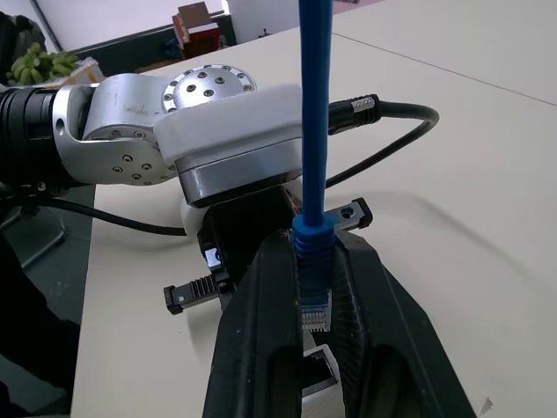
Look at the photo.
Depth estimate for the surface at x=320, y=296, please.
0.090 metres from the camera.
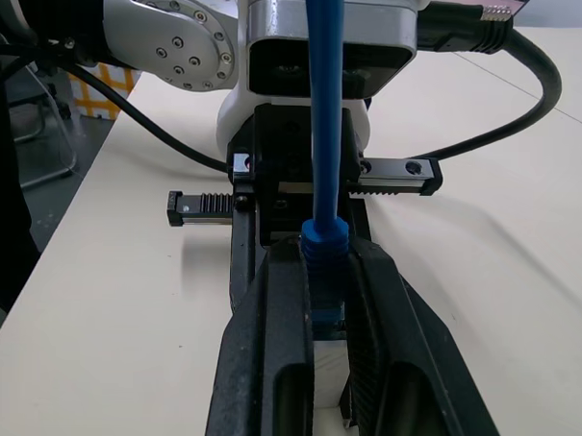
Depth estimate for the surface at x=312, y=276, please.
0.086 metres from the camera.
